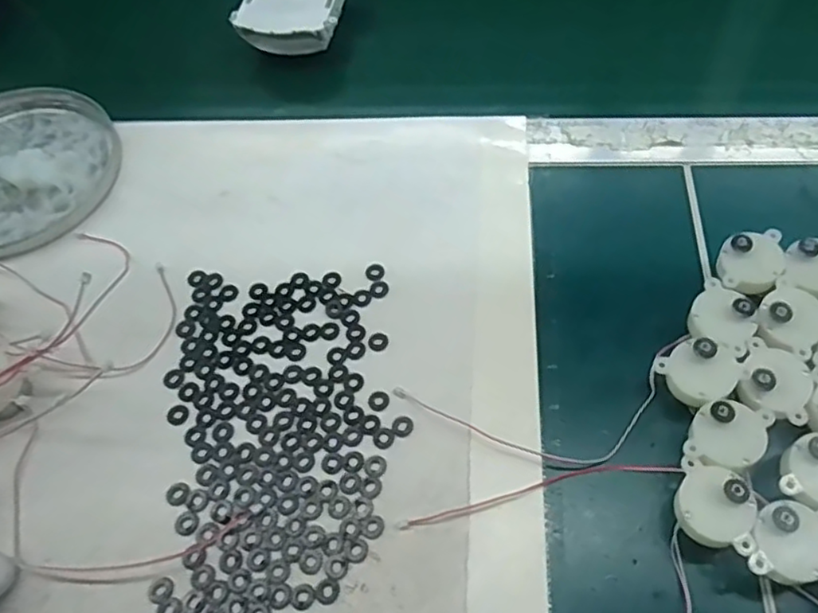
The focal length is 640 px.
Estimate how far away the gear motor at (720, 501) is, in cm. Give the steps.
Endpoints: (715, 465), (715, 548)
True size ≈ 3.7 cm
Size in pixels = 548 - 465 = 83 px
Distance from the camera = focal length × true size / size in pixels = 640 × 3.7 / 83 = 28.5 cm
